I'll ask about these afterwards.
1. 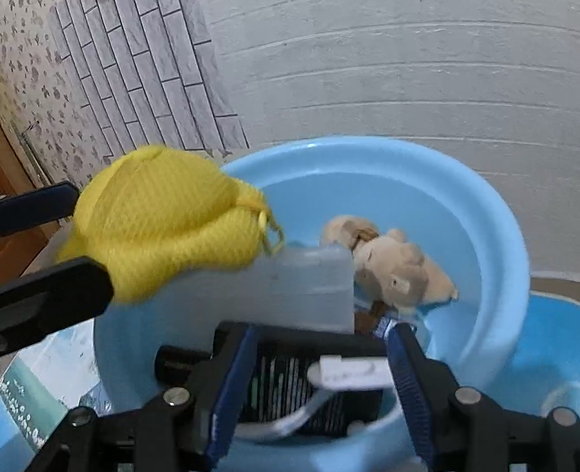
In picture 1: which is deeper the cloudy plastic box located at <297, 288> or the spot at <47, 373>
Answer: The spot at <47, 373>
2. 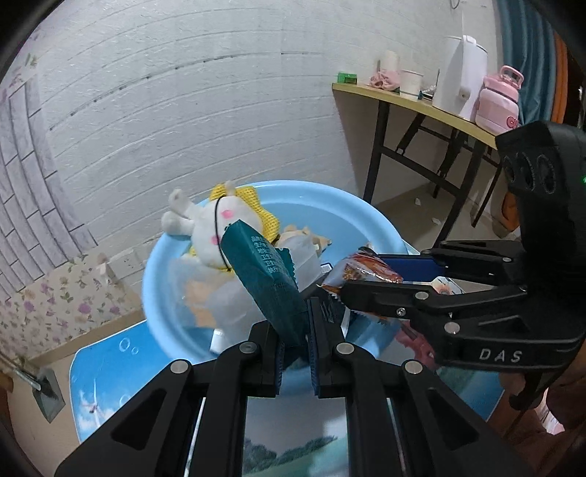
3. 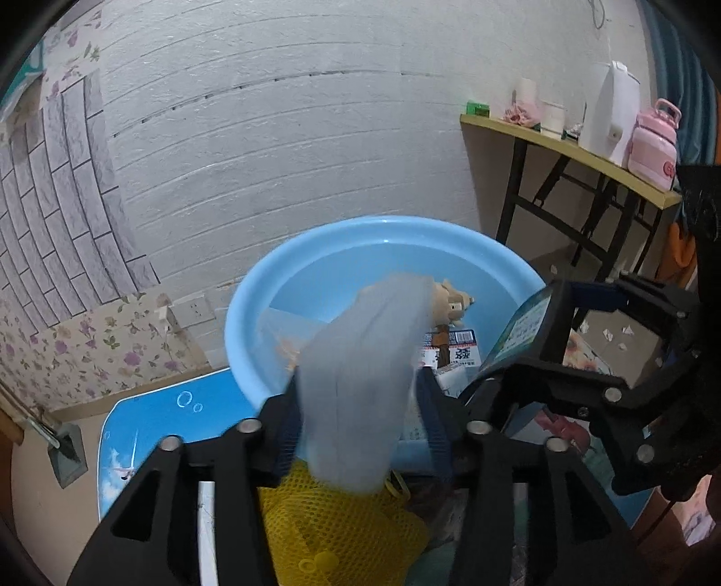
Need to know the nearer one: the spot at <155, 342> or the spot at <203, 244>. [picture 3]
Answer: The spot at <203, 244>
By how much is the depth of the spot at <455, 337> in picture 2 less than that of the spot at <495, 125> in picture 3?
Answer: 0.46 m
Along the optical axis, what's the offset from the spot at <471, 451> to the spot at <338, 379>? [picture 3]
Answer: ~0.04 m
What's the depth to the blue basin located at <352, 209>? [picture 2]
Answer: ~0.26 m
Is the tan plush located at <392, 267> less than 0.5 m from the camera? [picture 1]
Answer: Yep
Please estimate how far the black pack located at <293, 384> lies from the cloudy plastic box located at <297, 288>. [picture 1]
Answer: ~0.05 m
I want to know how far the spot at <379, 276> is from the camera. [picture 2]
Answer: ~0.13 m
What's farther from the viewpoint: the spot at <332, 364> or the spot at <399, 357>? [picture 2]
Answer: The spot at <399, 357>
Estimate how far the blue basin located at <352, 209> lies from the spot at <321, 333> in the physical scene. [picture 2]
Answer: ~0.20 m
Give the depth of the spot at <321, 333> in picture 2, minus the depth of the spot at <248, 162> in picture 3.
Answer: -0.43 m
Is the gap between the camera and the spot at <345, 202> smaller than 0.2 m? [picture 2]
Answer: Nope
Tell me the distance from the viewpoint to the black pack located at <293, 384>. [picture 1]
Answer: ~0.15 m
